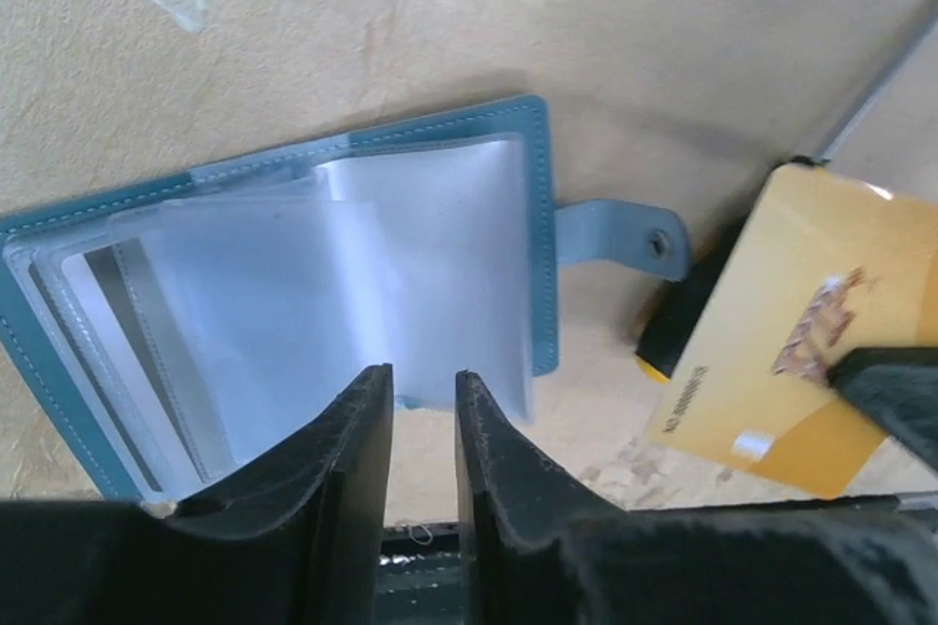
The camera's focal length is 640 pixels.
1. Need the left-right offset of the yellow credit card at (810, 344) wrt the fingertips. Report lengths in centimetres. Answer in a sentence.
Measured left/right from the fingertips, the yellow credit card at (810, 344) sits 9.3 centimetres right.
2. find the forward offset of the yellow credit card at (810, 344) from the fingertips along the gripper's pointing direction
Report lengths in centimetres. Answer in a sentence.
In the pointing direction, the distance still to close between the jaws and the yellow credit card at (810, 344) is 0.8 centimetres.
